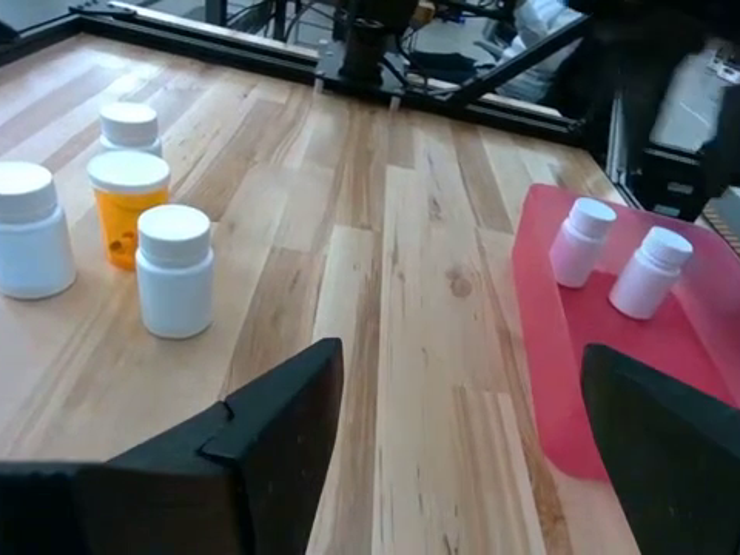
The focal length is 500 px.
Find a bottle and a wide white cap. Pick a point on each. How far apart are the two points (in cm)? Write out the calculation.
Bottle: at (22, 224), depth ≈ 26.5 cm
Wide white cap: at (171, 224), depth ≈ 26.8 cm
Gap in the image plane ≈ 8.0 cm
Depth gap = 26.8 − 26.5 = 0.3 cm
Total distance = √(gap in the image plane² + depth gap²) = √(8.0² + 0.3²) = 8.0 cm
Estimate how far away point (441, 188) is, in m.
0.543
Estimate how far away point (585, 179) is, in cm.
67.3
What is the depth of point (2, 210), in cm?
25.7
